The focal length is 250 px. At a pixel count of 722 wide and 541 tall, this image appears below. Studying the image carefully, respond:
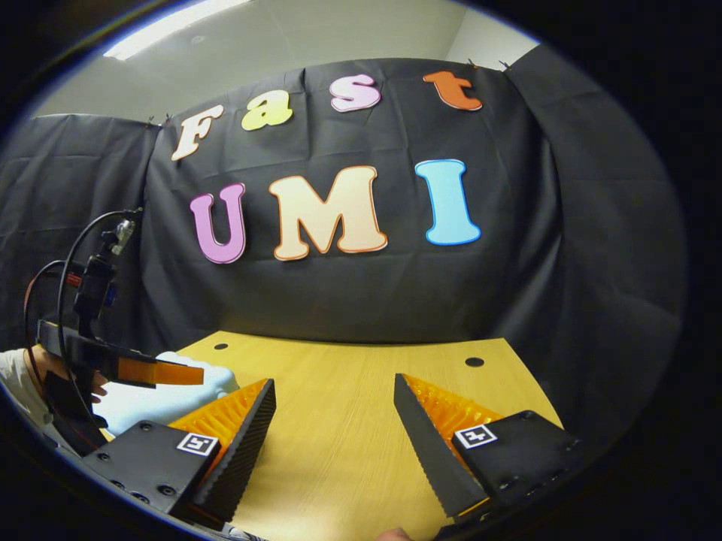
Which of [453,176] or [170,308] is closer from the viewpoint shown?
[453,176]

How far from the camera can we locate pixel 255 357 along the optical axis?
2.176ft

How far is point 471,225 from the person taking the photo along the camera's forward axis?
68.1cm

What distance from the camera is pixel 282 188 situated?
2.391 feet

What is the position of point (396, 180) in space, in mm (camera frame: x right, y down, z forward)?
(118, -316, 698)

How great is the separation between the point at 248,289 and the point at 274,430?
56.2 centimetres

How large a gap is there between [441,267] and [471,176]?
1.177 feet

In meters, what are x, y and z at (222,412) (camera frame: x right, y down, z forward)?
(-0.069, 0.084, 0.089)

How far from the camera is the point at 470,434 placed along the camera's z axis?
0.067 m

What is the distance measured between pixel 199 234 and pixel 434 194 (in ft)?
2.767

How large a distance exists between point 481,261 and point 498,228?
0.133 metres

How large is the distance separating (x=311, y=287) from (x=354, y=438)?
52.7 centimetres

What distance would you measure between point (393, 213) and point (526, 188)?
507 mm

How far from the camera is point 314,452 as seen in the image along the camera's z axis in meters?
0.307

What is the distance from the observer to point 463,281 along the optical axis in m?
0.701

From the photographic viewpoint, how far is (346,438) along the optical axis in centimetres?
35.1

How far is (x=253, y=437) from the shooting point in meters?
0.081

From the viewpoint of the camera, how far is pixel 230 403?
0.327ft

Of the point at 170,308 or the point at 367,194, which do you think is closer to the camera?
the point at 367,194

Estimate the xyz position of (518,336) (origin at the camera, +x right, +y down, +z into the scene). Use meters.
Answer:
(0.592, 0.268, 0.719)
